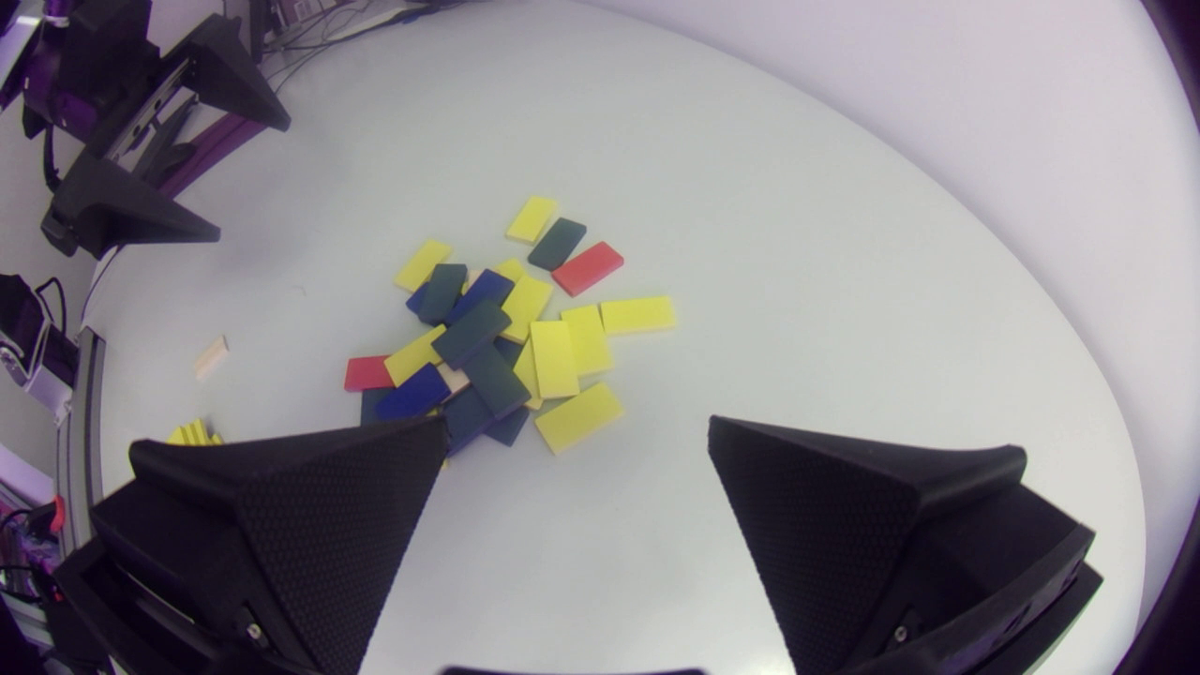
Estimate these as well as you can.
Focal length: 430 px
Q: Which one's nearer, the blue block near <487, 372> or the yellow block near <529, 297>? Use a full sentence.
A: Of the blue block near <487, 372> and the yellow block near <529, 297>, nearest the camera position is the blue block.
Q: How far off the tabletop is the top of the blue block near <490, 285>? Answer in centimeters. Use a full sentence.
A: The top of the blue block near <490, 285> is 1.6 centimetres above the tabletop.
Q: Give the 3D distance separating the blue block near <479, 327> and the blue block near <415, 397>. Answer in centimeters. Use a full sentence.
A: distance from the blue block near <479, 327> to the blue block near <415, 397> is roughly 5.1 centimetres
